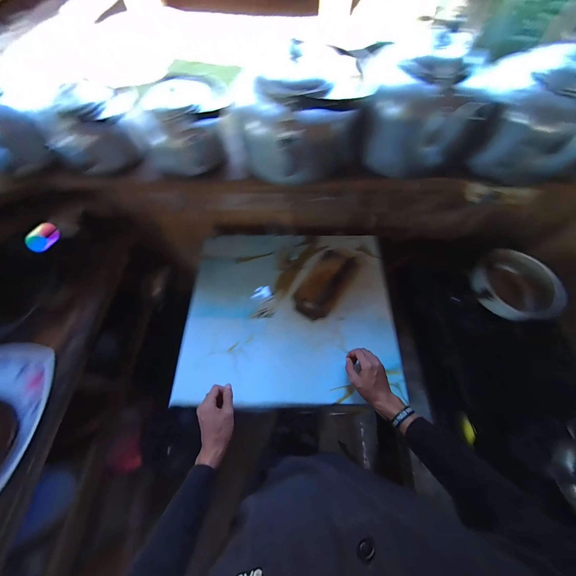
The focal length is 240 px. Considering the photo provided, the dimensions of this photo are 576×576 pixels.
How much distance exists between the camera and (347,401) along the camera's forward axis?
584 millimetres

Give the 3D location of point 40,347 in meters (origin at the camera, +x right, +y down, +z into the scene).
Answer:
(-0.628, 0.151, 0.619)

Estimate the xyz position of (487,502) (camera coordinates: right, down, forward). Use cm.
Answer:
(33.2, 35.6, 40.6)

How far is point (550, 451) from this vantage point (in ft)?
1.704

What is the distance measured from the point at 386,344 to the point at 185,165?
0.660 m

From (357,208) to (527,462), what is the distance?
73.6 centimetres

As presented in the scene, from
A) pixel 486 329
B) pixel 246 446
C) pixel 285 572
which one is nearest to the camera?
pixel 285 572

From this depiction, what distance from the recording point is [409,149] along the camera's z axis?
1.683 feet

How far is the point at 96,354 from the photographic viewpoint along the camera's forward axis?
0.732 m

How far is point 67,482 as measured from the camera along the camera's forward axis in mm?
719

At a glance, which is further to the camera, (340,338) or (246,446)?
(246,446)

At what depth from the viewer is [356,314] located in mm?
688

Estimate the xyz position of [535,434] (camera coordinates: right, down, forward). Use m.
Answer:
(0.551, 0.327, 0.545)

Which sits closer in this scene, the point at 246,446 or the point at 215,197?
the point at 215,197

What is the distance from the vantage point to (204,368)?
2.027 ft

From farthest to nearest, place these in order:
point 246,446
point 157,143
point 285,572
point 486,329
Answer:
point 246,446
point 486,329
point 157,143
point 285,572

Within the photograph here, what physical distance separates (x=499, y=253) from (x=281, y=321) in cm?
67.9

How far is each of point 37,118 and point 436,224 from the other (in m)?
1.169

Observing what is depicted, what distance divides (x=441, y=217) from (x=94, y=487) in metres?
1.495

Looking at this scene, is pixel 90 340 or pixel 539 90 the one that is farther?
pixel 90 340

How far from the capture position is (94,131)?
1.664 ft

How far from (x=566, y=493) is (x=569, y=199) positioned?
0.700m

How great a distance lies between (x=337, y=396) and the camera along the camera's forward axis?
593 millimetres
